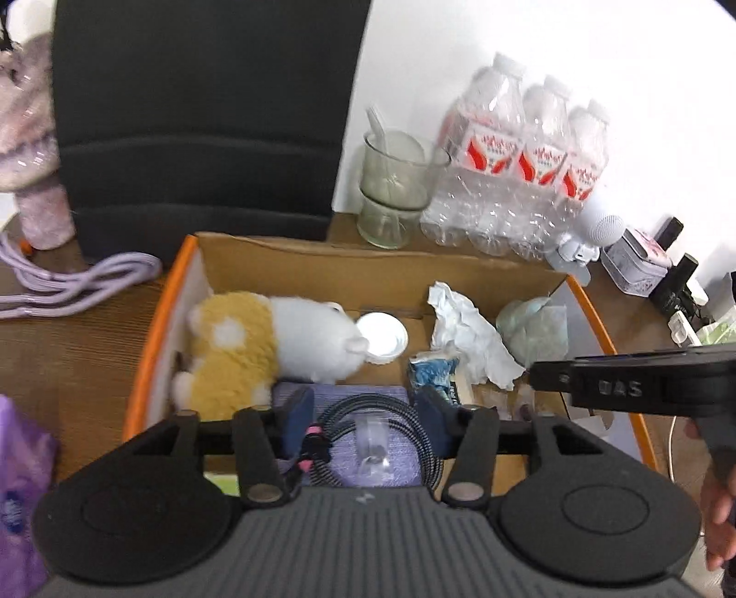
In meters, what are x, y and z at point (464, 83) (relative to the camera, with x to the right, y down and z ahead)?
(0.099, -0.226, 0.283)

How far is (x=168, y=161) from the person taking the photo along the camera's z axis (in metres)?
0.216

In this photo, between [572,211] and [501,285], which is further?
[572,211]

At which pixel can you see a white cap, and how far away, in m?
[382, 338], 0.262 m

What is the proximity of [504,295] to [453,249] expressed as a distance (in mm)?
117

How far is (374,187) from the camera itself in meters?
0.317

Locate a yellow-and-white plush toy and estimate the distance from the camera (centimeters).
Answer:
(258, 350), 19.6 centimeters

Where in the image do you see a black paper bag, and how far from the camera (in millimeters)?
(207, 115), 196 millimeters

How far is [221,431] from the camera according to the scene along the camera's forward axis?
8.7cm

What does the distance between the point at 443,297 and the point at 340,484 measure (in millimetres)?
160

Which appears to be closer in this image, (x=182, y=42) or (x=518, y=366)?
(x=182, y=42)

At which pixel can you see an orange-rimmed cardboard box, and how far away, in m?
(152, 341), 0.159 m

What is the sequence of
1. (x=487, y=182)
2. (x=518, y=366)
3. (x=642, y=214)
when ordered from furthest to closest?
(x=642, y=214)
(x=487, y=182)
(x=518, y=366)

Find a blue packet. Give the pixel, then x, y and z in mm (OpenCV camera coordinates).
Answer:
(435, 373), at (50, 48, 245)

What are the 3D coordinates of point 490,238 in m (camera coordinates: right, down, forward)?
(0.153, -0.085, 0.397)

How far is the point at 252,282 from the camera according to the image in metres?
0.253

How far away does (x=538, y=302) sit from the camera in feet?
0.871

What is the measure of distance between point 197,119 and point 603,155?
40.9 cm

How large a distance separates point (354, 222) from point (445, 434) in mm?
314

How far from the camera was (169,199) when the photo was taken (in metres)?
0.241

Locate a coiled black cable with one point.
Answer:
(414, 423)

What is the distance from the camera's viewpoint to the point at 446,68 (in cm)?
27.0

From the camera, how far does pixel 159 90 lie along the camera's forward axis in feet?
0.568
